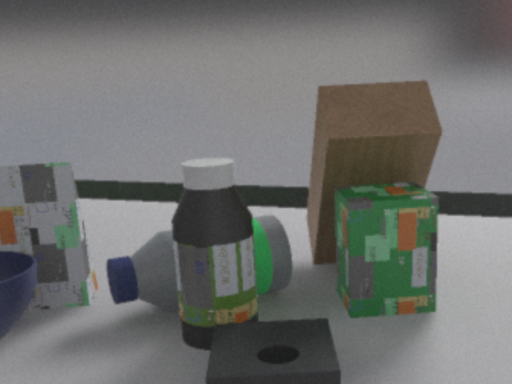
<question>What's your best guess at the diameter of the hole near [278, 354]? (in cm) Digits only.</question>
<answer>2.2</answer>
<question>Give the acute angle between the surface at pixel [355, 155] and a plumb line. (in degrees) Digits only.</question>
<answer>40</answer>
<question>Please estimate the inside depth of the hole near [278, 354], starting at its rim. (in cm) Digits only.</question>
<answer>0.9</answer>
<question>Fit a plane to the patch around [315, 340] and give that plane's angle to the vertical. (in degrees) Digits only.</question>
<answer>90</answer>
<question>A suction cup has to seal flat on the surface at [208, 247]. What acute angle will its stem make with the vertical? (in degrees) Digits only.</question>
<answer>89</answer>
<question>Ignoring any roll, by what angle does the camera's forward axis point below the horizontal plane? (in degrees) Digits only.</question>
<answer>11</answer>
